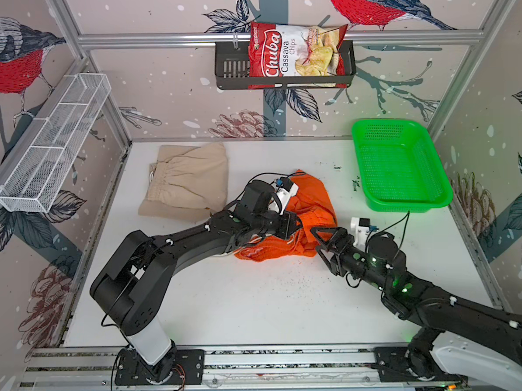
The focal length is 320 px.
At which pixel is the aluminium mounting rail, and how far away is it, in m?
(224, 366), 0.762 m
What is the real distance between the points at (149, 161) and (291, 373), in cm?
83.2
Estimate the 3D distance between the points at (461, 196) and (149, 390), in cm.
108.7
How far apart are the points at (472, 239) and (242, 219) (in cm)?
79.1
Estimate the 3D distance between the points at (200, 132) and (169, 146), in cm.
13.3
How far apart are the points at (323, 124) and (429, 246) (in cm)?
56.0
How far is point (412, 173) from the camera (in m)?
1.130
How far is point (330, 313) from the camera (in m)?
0.835
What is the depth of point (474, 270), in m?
0.904
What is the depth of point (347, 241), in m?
0.721
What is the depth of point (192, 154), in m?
1.136
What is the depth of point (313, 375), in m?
0.739
